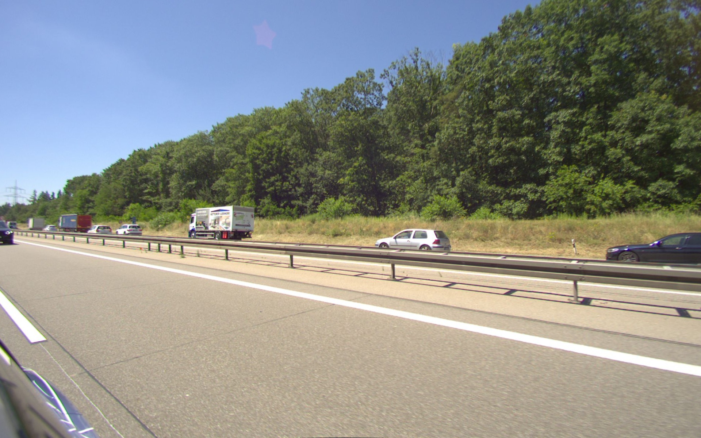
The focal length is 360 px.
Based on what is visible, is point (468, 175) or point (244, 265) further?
point (468, 175)

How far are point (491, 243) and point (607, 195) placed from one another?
69.5 ft

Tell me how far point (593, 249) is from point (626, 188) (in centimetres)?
1211

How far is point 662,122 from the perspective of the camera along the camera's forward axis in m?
30.7

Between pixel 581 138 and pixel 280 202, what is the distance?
1803 inches

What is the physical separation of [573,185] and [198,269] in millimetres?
32153

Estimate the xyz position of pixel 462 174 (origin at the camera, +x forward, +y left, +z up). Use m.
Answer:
(39.68, -12.81, 4.62)

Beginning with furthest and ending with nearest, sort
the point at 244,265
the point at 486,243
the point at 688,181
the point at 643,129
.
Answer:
the point at 643,129 > the point at 688,181 > the point at 486,243 > the point at 244,265

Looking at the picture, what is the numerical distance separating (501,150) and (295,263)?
119 feet

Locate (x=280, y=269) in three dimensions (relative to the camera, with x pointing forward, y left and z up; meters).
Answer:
(11.55, 2.03, -1.59)

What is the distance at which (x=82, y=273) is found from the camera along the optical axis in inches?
427

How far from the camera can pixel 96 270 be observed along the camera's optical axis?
11727 mm

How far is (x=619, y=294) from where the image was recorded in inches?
288

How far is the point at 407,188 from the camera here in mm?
55279

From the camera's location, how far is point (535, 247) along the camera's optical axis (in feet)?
82.3

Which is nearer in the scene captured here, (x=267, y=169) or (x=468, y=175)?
(x=468, y=175)

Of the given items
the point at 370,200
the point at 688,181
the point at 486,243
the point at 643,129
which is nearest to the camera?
the point at 486,243

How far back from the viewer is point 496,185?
42855 millimetres

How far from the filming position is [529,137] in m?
36.8

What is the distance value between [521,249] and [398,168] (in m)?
32.4

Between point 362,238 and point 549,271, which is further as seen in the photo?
point 362,238

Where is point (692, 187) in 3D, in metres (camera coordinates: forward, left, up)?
(31.76, -30.31, 2.54)

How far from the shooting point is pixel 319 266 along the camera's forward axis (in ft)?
40.9
